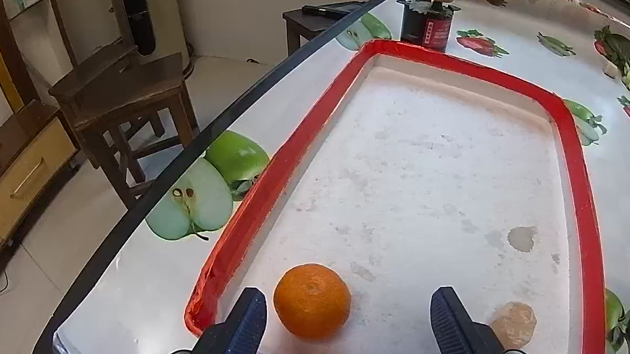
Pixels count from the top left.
I'm wondering whether the orange at (311, 297) is less wide than 5 centimeters.
=> yes
Please identify which of the orange at (311, 297) and the red-rimmed white tray at (431, 169) is nearest the camera.
=> orange
